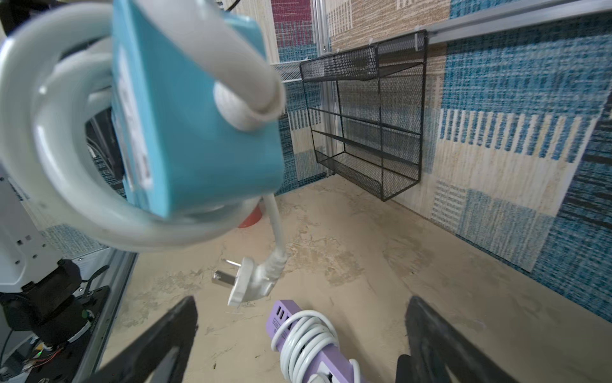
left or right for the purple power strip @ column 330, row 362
Going by the photo, right.
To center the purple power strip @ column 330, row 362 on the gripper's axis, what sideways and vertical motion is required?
Go 3.1 centimeters right and 19.3 centimeters down.
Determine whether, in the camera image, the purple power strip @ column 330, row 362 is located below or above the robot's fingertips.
The purple power strip @ column 330, row 362 appears below the robot's fingertips in the camera image.
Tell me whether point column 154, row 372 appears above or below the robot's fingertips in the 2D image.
Point column 154, row 372 appears below the robot's fingertips in the 2D image.
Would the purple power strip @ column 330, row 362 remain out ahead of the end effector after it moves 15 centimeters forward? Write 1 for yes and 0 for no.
0
